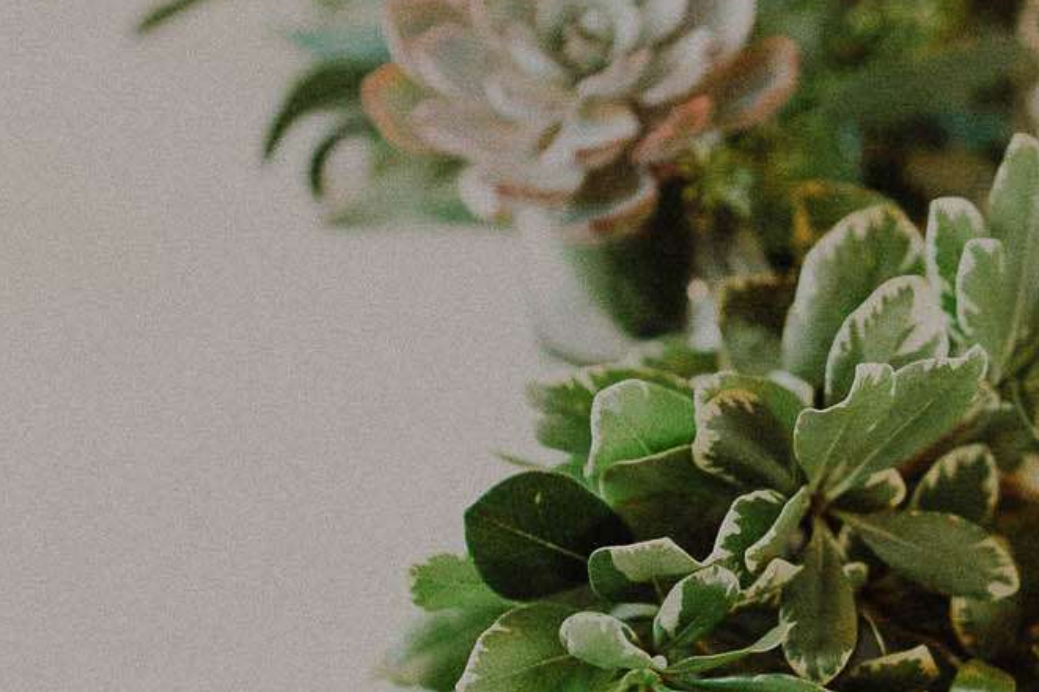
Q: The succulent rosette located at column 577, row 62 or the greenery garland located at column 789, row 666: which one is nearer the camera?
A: greenery garland
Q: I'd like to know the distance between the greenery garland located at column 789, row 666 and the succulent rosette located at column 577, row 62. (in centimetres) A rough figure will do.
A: 17
